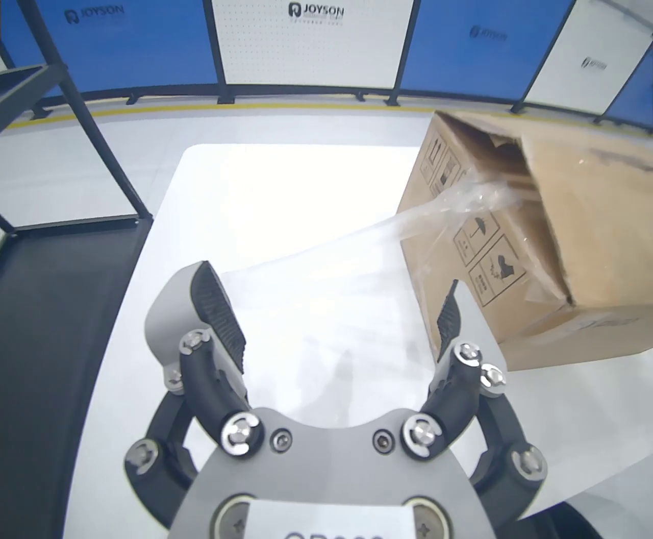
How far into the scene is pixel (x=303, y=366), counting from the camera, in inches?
The depth is 10 in.
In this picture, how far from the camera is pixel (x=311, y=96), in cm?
It's roughly 217 cm from the lens.
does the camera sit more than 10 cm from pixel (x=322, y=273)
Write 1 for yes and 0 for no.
1
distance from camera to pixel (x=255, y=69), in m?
Roughly 1.90 m.
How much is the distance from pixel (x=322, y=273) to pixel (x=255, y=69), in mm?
It's about 2350 mm.
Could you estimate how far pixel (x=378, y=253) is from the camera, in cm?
35 cm or so.
